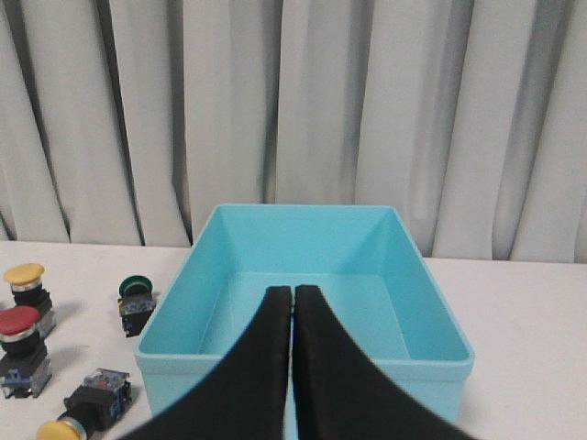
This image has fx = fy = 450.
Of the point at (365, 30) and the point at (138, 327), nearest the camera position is the point at (138, 327).
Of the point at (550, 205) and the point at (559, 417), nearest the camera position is the point at (559, 417).
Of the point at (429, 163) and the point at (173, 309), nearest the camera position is the point at (173, 309).
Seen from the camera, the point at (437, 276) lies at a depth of 63.1 cm.
